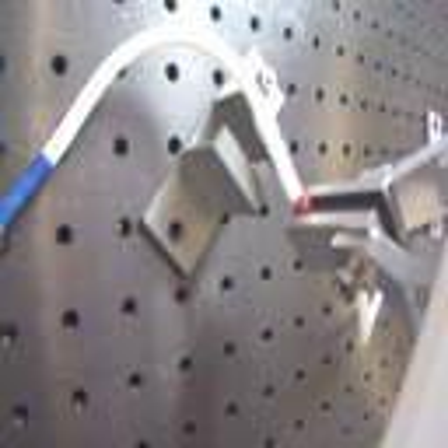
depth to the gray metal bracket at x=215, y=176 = 15.0 cm
